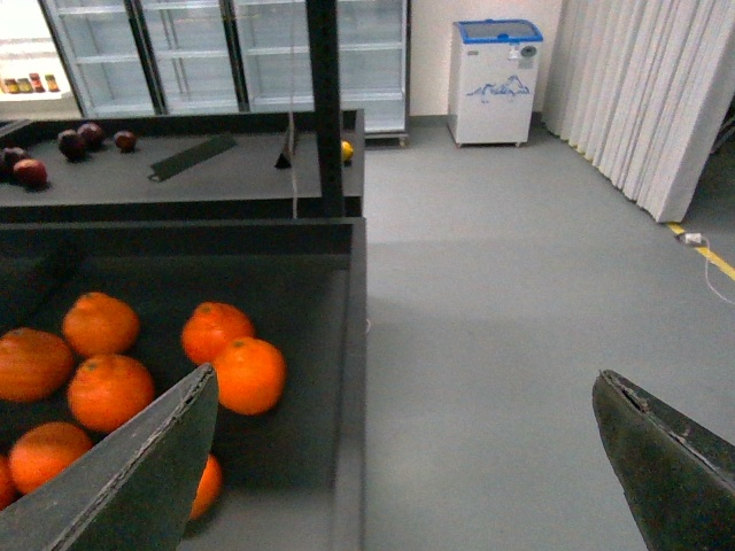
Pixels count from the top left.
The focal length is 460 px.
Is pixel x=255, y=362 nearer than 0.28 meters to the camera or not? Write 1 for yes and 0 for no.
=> 0
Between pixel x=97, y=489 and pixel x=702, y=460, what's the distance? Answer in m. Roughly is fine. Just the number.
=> 0.09
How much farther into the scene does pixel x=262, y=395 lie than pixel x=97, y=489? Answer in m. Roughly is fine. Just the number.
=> 0.46
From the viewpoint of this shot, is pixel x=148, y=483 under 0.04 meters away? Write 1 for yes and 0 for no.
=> 0
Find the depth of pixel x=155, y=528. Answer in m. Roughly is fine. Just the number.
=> 0.08
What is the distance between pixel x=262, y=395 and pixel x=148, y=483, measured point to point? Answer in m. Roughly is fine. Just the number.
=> 0.47
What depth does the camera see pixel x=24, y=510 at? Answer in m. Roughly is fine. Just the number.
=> 0.06
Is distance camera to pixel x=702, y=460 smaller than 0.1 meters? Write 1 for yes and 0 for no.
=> 1
